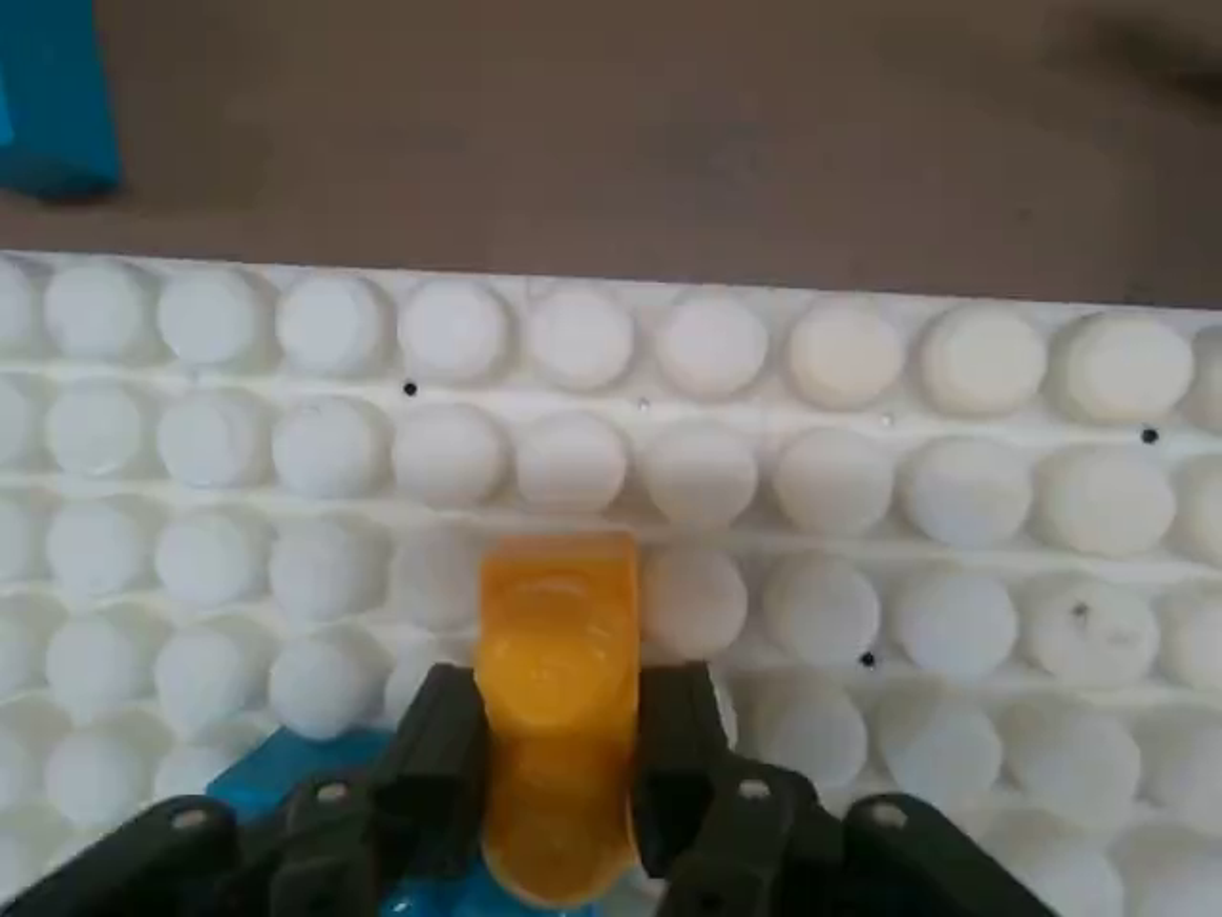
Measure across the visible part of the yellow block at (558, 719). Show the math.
True span ≈ 2.5 cm
Endpoints: (485, 719), (636, 719)
Apparent span = 636 − 485 = 151 px
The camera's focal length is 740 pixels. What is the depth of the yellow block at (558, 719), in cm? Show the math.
Depth = focal length × true span ÷ apparent span = 740 × 2.5 ÷ 151 = 12.3 cm
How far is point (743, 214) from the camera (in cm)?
20.7
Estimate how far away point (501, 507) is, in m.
0.191
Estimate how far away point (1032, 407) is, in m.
0.173
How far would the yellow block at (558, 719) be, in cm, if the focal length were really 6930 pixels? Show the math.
Depth = focal length × true span ÷ apparent span = 6930 × 2.5 ÷ 151 = 114.7 cm
